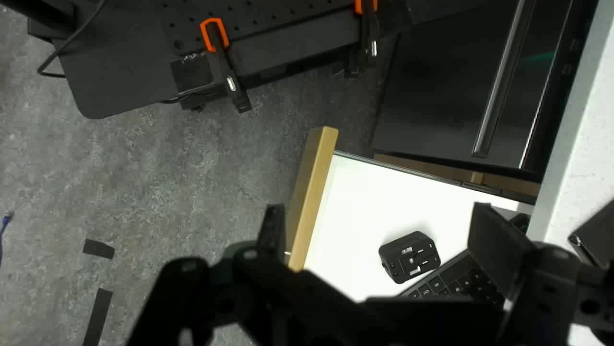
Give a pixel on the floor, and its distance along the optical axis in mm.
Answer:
(168, 192), 1224 mm

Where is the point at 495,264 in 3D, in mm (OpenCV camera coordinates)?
(74, 35, 139)

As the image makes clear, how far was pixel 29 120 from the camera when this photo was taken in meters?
1.16

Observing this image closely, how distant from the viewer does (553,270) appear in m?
0.11

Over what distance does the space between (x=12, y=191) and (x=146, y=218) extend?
43.7 cm

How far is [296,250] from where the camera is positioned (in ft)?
1.33

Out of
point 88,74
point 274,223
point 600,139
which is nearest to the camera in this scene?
point 274,223

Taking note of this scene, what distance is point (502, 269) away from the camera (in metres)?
0.13

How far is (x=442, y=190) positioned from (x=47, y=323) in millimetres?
1422

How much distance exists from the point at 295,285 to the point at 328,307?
0.01m

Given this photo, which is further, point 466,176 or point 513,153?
point 466,176

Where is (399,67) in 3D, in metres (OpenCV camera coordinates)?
(0.265, -0.313, 1.029)

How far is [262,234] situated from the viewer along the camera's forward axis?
0.13m

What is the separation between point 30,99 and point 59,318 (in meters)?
0.76

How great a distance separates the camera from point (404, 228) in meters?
0.49

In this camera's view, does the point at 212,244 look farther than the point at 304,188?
Yes

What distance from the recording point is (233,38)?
440 millimetres

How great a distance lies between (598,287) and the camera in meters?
0.11
